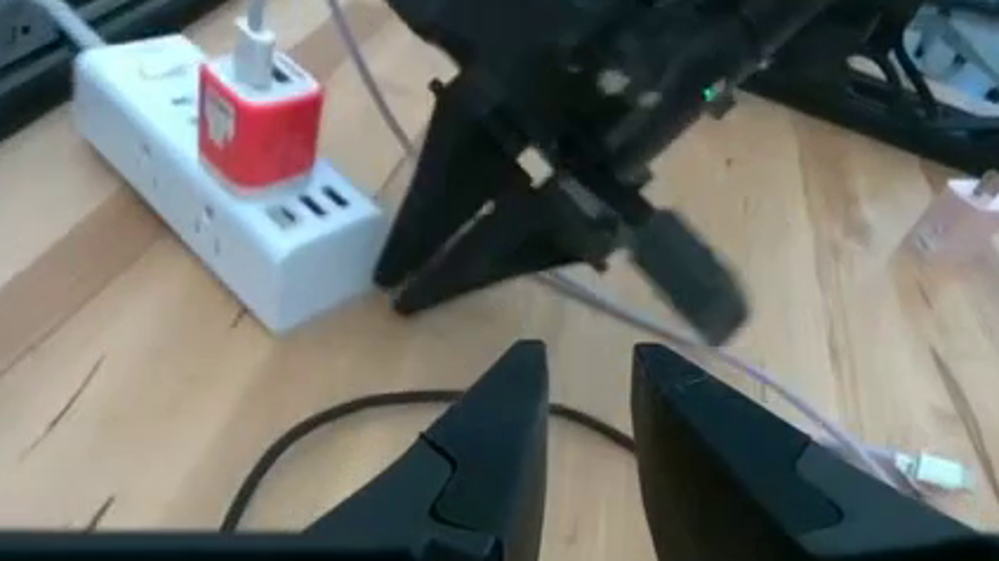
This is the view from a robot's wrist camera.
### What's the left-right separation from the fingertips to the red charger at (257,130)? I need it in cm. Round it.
10 centimetres left

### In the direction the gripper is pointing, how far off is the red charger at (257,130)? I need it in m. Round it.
0.14 metres

